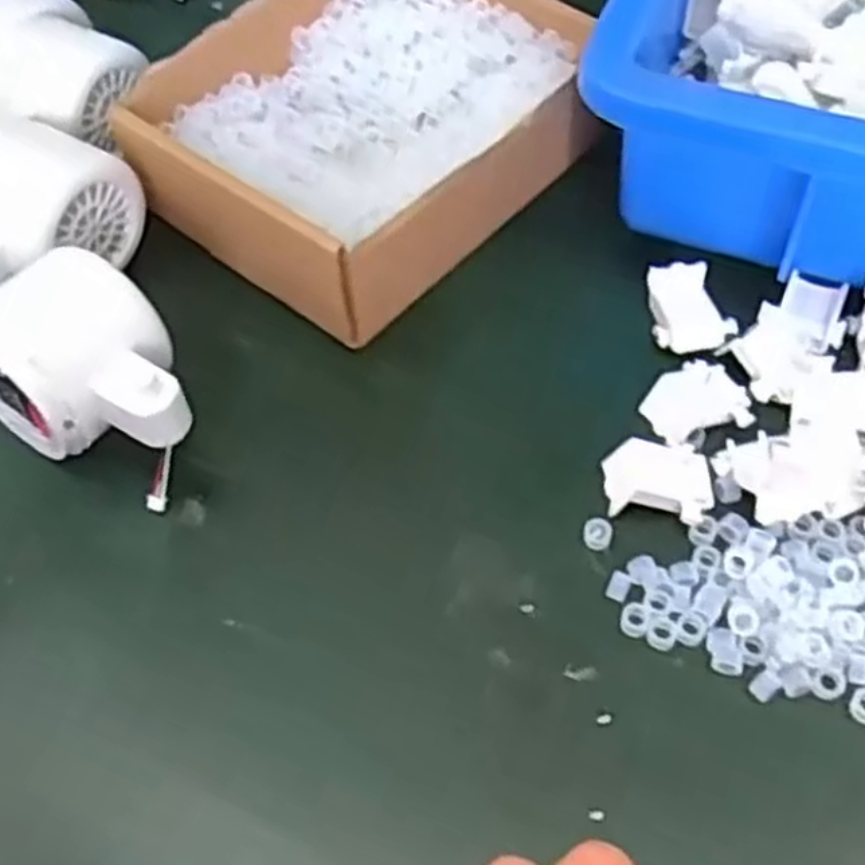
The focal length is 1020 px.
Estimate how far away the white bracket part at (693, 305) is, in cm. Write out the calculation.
Edge pixels: (693, 262), (693, 354)
Physical span ≈ 3.4 cm
Span in pixels = 354 − 262 = 92 px
Depth = focal length × physical span / span in pixels = 1020 × 3.4 / 92 = 37.7 cm
